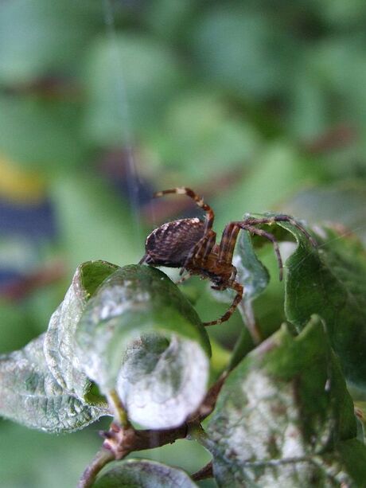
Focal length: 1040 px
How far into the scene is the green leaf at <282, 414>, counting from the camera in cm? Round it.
13
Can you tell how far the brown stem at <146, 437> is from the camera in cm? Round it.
14
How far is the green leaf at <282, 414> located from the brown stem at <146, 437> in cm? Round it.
2
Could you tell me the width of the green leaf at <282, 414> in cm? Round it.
2
